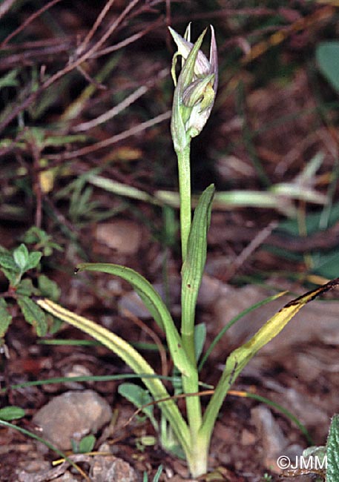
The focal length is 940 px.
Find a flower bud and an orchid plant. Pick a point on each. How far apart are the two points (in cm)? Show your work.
Flower bud: pixel (193, 88), depth ≈ 42.9 cm
Orchid plant: pixel (191, 271), depth ≈ 45.3 cm
Offset in the image plane ≈ 8.4 cm
Depth offset = 45.3 - 42.9 = 2.4 cm
Distance = √(offset in the image plane² + depth offset²) = √(8.4² + 2.4²) = 8.7 cm
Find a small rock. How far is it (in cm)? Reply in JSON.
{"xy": [72, 417], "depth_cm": 50.2}
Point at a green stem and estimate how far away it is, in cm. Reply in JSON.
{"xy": [188, 314], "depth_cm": 46.4}
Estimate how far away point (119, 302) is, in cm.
64.5
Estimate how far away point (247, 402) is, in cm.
55.4
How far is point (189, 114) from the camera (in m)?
0.44
